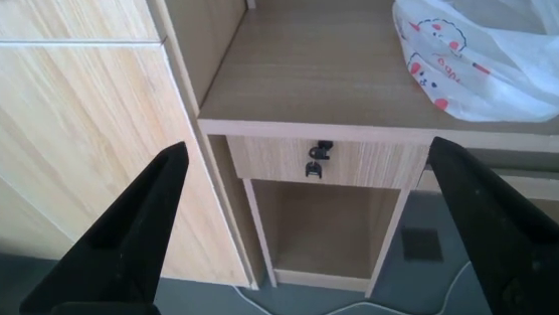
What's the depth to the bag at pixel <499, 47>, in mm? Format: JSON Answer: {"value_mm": 358}
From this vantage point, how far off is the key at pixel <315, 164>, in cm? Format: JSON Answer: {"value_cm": 49.0}
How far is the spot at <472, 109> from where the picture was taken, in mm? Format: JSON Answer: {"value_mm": 396}
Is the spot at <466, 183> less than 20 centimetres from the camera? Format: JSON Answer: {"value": true}
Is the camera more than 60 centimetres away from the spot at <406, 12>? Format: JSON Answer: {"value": false}
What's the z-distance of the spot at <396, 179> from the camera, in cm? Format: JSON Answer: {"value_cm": 51.5}
